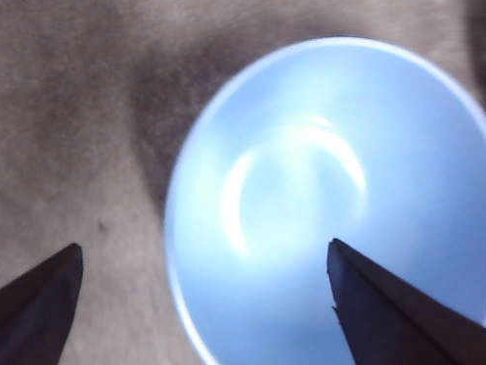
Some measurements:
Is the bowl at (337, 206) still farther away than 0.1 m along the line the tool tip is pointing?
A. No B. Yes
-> A.
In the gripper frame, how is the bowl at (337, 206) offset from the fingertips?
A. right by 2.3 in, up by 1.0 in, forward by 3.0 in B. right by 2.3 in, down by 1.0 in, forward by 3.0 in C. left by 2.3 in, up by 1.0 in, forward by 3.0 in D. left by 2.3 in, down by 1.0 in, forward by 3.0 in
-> B.
